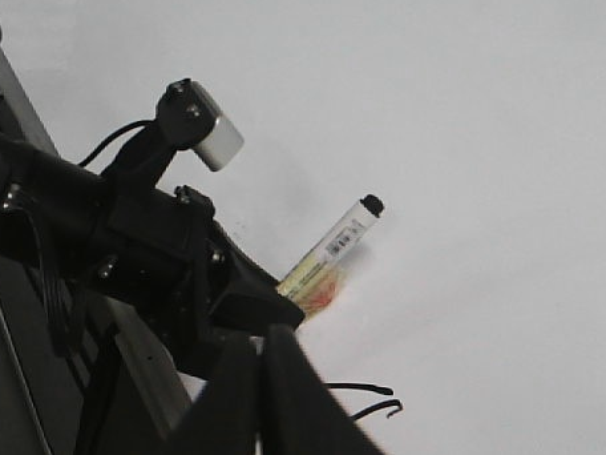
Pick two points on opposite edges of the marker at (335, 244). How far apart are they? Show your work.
Real size ≈ 8.2 cm
Endpoints: (286, 297), (378, 199)
Apparent size = √((378 - 286)² + (297 - 199)²) = 134 px
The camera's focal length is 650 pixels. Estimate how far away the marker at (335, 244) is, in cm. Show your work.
Distance from the camera = focal length × real size / apparent size = 650 × 8.2 / 134 = 39.8 cm
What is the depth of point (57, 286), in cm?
30.9
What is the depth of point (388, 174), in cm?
42.9
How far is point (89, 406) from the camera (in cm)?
65.1
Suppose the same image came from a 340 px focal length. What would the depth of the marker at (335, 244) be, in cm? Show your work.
Distance from the camera = focal length × real size / apparent size = 340 × 8.2 / 134 = 20.8 cm
